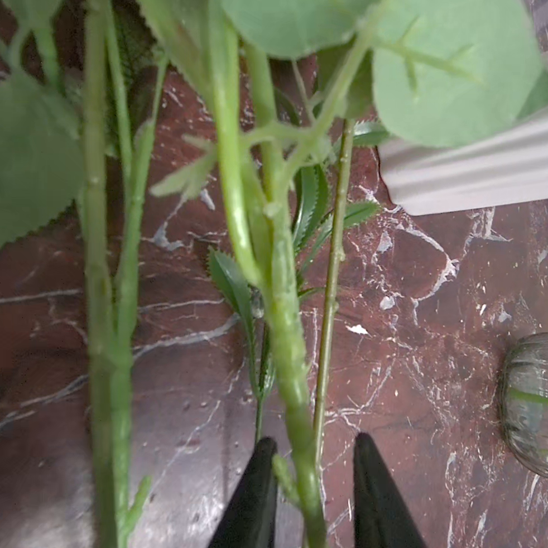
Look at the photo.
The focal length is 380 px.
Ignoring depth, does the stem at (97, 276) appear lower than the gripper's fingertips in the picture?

No.

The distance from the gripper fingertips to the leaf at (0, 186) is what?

105 millimetres from the fingertips.

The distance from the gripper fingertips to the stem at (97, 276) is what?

75 millimetres from the fingertips.

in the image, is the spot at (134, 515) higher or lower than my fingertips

The spot at (134, 515) is lower in the image.

